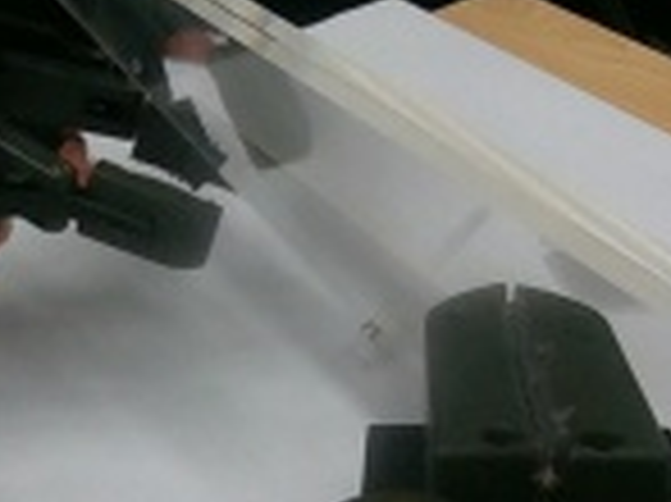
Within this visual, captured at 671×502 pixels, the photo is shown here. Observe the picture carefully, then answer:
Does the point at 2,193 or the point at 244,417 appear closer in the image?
the point at 2,193

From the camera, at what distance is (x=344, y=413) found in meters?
0.368

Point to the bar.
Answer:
(403, 102)

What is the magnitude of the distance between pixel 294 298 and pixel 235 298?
2.5cm

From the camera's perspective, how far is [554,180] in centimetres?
48.0

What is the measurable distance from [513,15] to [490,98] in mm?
142

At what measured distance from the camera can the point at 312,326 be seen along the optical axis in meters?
0.409

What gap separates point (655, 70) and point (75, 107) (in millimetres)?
377

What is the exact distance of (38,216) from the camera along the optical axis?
30.2 centimetres

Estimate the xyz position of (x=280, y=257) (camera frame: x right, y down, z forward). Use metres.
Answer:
(-0.023, 0.004, 0.446)

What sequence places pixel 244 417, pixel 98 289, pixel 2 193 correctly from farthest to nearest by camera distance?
pixel 98 289, pixel 244 417, pixel 2 193

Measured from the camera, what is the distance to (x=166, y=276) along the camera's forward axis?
44.2 cm

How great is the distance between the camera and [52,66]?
1.130ft

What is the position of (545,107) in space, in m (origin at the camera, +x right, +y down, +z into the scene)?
(0.114, -0.077, 0.535)

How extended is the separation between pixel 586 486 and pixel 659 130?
465 millimetres

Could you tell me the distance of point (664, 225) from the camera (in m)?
0.445

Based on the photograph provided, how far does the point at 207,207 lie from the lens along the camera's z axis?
307 mm
